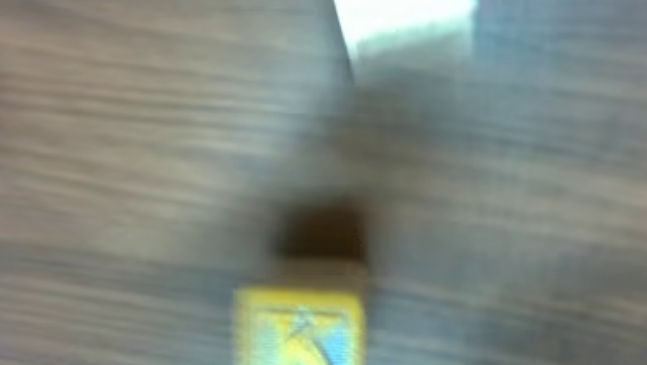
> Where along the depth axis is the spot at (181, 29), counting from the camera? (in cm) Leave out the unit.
16.0
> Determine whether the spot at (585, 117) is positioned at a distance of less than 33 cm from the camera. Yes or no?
Yes
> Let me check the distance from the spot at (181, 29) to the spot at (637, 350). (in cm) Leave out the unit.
16.1
